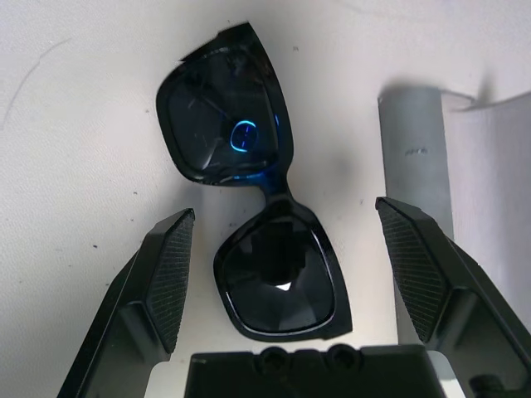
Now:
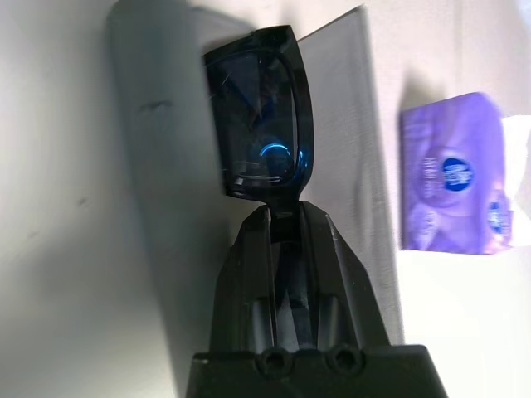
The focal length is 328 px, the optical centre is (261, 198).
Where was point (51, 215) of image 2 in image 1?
[335, 227]
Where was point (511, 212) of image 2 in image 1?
out of view
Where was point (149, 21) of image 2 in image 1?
[404, 118]
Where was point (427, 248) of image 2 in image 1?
out of view
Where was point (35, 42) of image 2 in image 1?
[335, 130]
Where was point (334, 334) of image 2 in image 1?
on the gripper
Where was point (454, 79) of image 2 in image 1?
out of view
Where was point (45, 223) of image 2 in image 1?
[332, 231]
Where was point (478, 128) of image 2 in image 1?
out of view
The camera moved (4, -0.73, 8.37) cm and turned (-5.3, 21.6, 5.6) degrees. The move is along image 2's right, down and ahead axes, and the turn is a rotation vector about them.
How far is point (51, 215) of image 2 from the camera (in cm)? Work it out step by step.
In image 1: (335, 227)
Lens distortion: small
Without the rotation = (335, 227) rotated by (5.3, -21.6, -5.6) degrees = (211, 195)
Disparity in x = 211 - 51 = 160 px
Pixels from centre = 211 - 261 = -50 px
Depth = (focal length * move right - pixels from centre * move ahead) / disparity = (328 * 4 - (-50) * 8.37) / 160 = (1312 - (-418.5)) / 160 = 1730.5 / 160 = 10.8 cm
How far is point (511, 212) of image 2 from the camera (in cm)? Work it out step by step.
In image 1: out of view, so can't triangulate
Depth by eye ~ 25.0 cm
